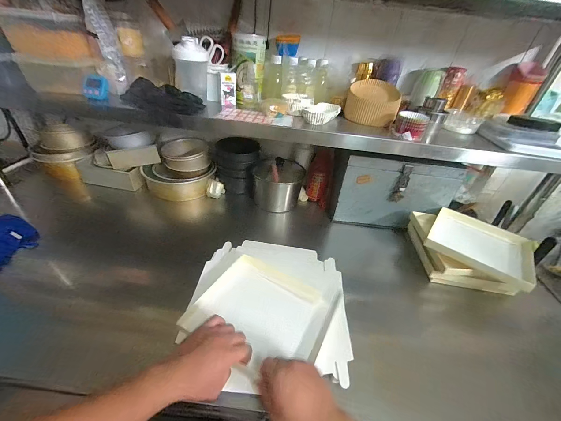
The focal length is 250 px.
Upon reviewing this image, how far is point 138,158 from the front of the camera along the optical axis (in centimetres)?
86.9

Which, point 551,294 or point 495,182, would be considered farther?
point 495,182

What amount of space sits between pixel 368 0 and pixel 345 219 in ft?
2.111

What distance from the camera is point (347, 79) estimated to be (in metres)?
0.755

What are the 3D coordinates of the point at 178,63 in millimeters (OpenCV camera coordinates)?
(-280, -405, 678)

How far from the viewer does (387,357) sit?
896 millimetres

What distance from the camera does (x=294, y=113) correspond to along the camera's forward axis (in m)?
0.718

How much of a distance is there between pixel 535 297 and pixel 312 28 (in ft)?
3.497

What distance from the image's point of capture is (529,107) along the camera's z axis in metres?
0.775

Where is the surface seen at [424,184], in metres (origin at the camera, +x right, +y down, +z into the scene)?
(0.431, -0.077, 0.737)

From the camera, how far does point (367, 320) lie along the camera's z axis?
965mm

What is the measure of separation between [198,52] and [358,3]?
48.2 cm

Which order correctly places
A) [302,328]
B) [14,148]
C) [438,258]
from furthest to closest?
[14,148] → [438,258] → [302,328]

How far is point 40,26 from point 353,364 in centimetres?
137.8

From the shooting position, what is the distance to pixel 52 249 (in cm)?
118.2

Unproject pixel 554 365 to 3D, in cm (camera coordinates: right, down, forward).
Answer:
(78.4, 44.4, 70.6)

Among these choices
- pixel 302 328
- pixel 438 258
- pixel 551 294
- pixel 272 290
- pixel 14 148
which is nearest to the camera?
pixel 302 328

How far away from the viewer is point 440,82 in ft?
2.457

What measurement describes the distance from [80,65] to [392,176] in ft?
2.947

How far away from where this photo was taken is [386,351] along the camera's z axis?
901 millimetres

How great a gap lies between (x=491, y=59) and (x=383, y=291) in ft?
2.740

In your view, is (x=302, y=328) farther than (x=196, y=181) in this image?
No

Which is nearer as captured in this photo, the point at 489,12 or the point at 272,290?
the point at 272,290
